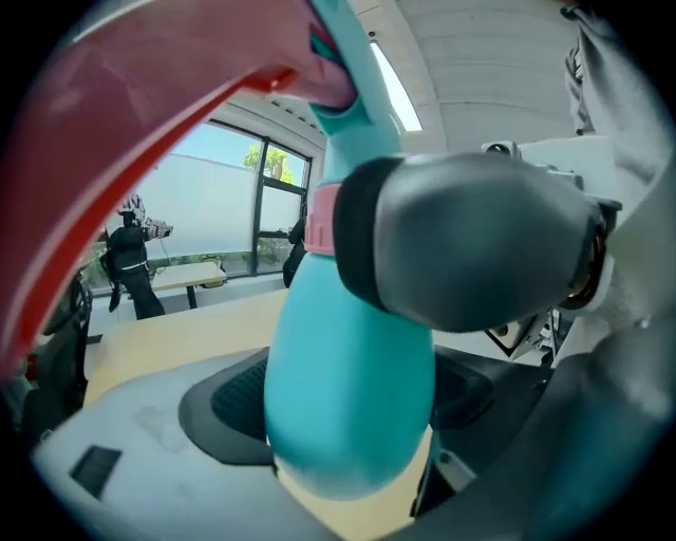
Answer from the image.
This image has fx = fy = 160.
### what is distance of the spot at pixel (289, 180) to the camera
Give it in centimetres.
252.4cm

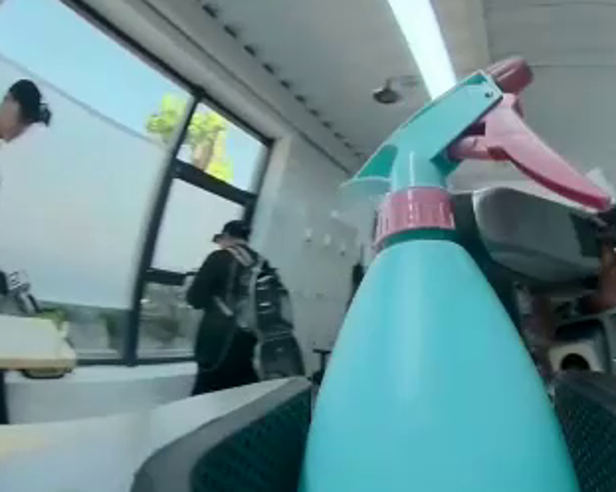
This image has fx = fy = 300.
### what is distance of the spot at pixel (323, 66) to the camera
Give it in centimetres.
214.0cm

